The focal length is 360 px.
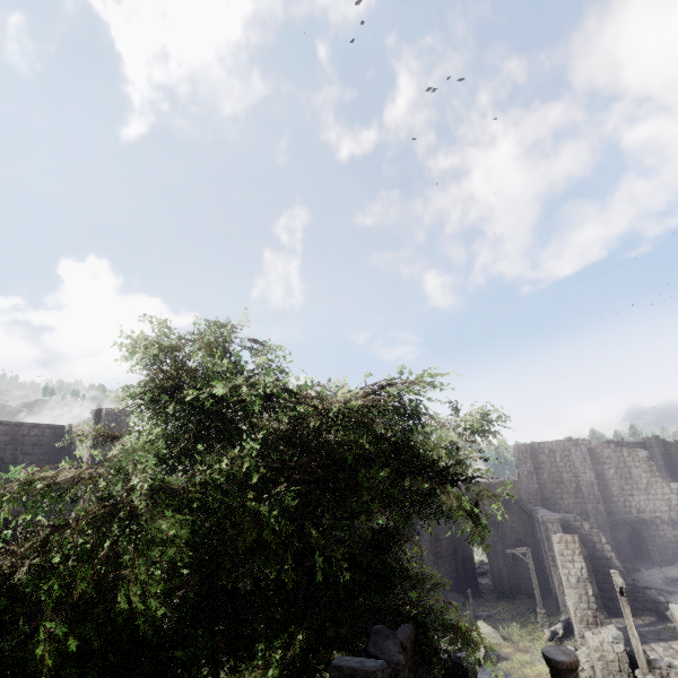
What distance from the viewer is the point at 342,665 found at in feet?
17.6

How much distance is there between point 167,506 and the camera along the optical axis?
5.03 m

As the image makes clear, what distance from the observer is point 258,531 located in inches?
261

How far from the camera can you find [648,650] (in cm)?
1911

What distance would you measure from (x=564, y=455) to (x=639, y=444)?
1324cm

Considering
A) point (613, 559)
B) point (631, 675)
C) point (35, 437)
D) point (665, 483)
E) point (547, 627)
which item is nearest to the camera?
point (631, 675)

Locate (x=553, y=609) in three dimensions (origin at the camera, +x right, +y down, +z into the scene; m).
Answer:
(16.62, 21.09, 28.12)

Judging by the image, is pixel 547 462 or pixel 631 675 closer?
pixel 631 675

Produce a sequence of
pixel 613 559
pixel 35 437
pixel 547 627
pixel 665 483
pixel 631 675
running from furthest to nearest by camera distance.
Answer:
1. pixel 665 483
2. pixel 613 559
3. pixel 547 627
4. pixel 35 437
5. pixel 631 675

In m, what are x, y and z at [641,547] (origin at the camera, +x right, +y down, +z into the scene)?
(31.56, 21.87, 37.81)

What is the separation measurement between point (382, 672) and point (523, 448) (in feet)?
123

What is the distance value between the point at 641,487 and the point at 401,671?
39.1 metres

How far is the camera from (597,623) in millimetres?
20097

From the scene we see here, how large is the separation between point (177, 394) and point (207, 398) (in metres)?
0.56

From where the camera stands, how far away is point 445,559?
34.7m

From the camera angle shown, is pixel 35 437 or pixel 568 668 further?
pixel 35 437

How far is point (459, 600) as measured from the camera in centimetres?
3212

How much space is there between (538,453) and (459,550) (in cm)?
1257

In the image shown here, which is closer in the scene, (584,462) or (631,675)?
(631,675)

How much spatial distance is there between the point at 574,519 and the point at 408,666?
26.9 metres

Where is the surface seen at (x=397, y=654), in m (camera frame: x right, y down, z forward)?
(0.95, 5.19, 5.93)

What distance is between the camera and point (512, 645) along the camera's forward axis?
70.4ft

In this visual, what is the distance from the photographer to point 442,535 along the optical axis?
3555cm
